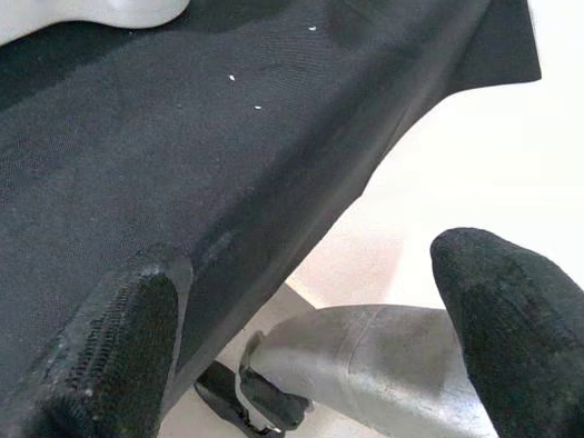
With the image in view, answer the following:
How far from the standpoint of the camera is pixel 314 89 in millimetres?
198

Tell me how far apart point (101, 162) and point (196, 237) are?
0.130ft

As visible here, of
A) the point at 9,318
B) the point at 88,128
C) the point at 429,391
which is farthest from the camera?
the point at 429,391

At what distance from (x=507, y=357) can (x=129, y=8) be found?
0.169 m

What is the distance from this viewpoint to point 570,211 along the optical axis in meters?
0.463

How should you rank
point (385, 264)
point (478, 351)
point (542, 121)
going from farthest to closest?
point (385, 264) → point (542, 121) → point (478, 351)

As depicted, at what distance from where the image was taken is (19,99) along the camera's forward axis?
15.0cm

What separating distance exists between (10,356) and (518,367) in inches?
4.47

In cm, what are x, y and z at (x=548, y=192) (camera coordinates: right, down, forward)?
(26.0, -2.6, 46.3)

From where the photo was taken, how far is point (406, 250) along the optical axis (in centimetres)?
64.0

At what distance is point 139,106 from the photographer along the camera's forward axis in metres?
0.164

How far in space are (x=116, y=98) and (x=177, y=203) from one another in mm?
48

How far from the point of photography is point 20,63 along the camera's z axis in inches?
6.16

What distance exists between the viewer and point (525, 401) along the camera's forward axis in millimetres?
69

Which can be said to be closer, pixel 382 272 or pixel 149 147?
pixel 149 147

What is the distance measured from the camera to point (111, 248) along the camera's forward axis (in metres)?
0.135

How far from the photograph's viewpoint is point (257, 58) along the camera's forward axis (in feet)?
0.639

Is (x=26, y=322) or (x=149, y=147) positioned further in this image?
(x=149, y=147)

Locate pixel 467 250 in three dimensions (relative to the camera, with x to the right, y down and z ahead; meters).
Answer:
(0.035, 0.006, 0.092)

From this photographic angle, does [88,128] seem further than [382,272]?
No

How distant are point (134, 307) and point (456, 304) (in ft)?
0.198

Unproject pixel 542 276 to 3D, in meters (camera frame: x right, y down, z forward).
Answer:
(0.042, 0.010, 0.076)

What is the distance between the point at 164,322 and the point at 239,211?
0.081 metres
